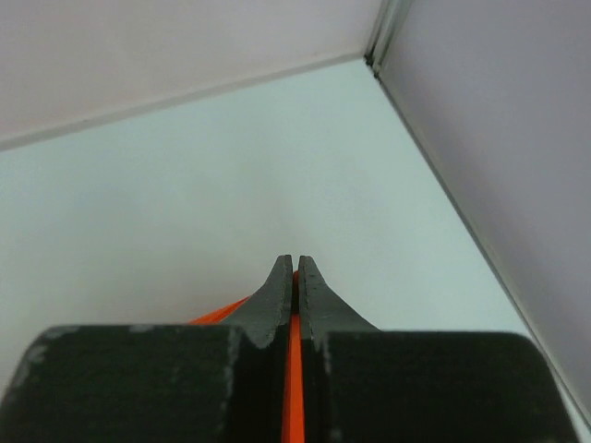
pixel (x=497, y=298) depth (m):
0.47
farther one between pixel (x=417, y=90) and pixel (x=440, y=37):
pixel (x=417, y=90)
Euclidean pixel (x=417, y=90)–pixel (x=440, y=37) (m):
0.09
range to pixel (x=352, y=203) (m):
0.50
